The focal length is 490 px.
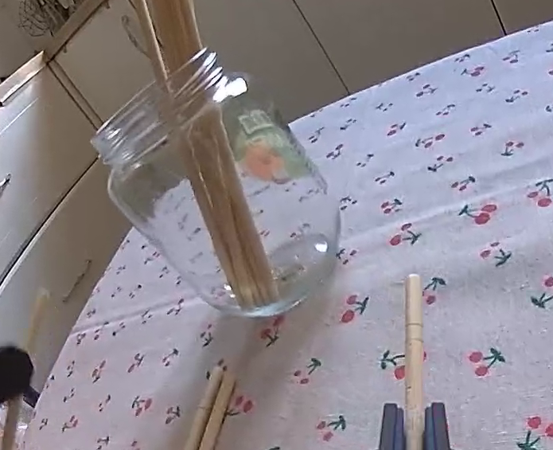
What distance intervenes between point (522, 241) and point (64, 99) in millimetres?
1466

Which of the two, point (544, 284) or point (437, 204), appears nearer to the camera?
point (544, 284)

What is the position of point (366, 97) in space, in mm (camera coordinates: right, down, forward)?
(68, -103, 381)

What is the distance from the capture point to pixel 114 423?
0.853 ft

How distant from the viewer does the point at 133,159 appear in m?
0.198

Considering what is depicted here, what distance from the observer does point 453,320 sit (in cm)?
16.6

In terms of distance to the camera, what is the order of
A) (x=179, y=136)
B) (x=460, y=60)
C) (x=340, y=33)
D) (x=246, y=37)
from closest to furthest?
1. (x=179, y=136)
2. (x=460, y=60)
3. (x=340, y=33)
4. (x=246, y=37)

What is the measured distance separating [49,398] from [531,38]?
0.450 meters

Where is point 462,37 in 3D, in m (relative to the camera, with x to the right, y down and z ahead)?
(0.348, -0.390, 0.890)

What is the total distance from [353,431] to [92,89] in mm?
1423

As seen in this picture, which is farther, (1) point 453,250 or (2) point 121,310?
(2) point 121,310

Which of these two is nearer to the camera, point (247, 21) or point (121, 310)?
point (121, 310)

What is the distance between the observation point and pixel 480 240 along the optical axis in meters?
0.187

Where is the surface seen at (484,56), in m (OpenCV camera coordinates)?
(0.140, -0.126, 0.316)

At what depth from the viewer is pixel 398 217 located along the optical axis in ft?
0.780

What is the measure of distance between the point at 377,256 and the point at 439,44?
845 millimetres

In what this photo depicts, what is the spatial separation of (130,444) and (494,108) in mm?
275

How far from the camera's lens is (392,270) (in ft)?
0.684

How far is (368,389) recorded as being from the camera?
0.168m

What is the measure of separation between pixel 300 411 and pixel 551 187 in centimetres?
14.1

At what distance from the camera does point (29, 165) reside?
4.076 ft

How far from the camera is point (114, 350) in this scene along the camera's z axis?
325 millimetres

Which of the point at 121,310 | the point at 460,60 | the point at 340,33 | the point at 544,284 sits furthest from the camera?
the point at 340,33
